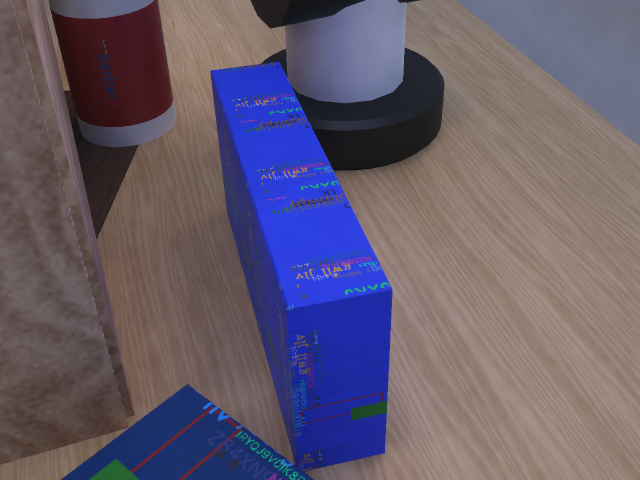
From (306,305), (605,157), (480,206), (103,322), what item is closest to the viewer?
(306,305)

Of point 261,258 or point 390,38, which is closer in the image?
point 261,258

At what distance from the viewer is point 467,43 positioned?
62.9 centimetres

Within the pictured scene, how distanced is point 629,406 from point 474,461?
0.07 meters

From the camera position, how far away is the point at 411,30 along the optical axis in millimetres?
653

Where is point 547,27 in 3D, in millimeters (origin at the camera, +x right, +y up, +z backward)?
(206, 193, -691)

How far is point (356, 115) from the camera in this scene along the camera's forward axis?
0.46m

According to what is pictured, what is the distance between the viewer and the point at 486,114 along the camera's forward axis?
1.747 ft

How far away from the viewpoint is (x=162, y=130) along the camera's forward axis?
517mm

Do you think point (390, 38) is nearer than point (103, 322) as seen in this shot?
No

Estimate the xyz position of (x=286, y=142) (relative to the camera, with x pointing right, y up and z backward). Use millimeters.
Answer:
(-15, 42, -331)

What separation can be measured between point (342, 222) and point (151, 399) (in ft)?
0.41

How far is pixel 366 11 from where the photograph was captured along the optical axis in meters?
0.44

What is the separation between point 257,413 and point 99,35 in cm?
26.1

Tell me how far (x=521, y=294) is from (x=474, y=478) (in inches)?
4.52

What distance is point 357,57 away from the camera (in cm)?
45.9

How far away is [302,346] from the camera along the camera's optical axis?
0.855 ft

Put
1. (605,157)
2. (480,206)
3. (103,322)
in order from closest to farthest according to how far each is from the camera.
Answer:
(103,322) < (480,206) < (605,157)

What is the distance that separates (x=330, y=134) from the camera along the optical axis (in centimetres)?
46.0

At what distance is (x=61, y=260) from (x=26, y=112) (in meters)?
0.06

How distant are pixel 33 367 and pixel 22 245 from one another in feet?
0.18

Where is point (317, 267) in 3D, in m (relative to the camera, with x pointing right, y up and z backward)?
(-0.001, -0.010, -0.264)
